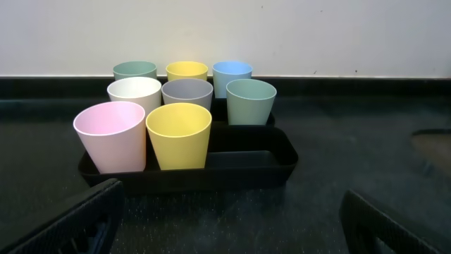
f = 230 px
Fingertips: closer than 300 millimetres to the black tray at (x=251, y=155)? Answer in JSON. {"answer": true}
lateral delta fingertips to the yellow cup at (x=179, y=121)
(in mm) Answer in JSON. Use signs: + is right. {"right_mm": -66}
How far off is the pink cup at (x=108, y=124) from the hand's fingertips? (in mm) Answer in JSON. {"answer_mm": 238}
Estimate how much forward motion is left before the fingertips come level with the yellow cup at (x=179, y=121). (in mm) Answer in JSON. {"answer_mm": 195}
